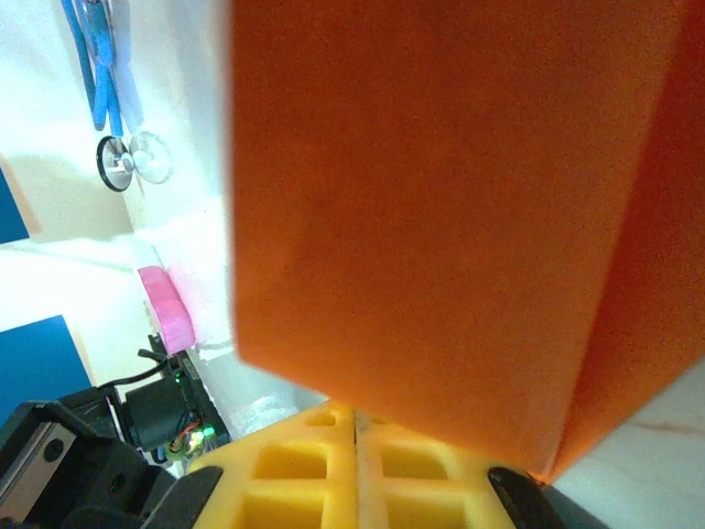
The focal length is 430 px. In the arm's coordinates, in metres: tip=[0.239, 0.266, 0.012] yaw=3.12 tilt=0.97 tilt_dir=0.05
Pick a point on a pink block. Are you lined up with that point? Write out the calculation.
Pink block: at (170, 311)
Going straight down, the gripper lands at: (384, 404)
Gap right in the picture ≈ -0.260 m
Gap up in the picture ≈ -0.130 m (measured in the arm's xy plane; from this camera angle, the point appears above the landing spot)
Picture right, in the arm's axes = (cos(yaw), sin(yaw)) = (cos(3.12), sin(3.12)) = (-1.000, 0.022)
Picture up, in the arm's axes = (-sin(yaw), cos(yaw)) = (-0.022, -1.000)
Move = gap right * picture right + gap up * picture up = -0.260 * (-1.000, 0.022) + (-0.130) * (-0.022, -1.000) = (0.263, 0.124) m
Target = tip + move = (0.239, 0.266) + (0.263, 0.124) = (0.502, 0.390) m
Length of the move = sqrt(0.263^2 + 0.124^2) = 0.291 m
Lined up (within 0.02 m)? 0.291 >= 0.02, so no
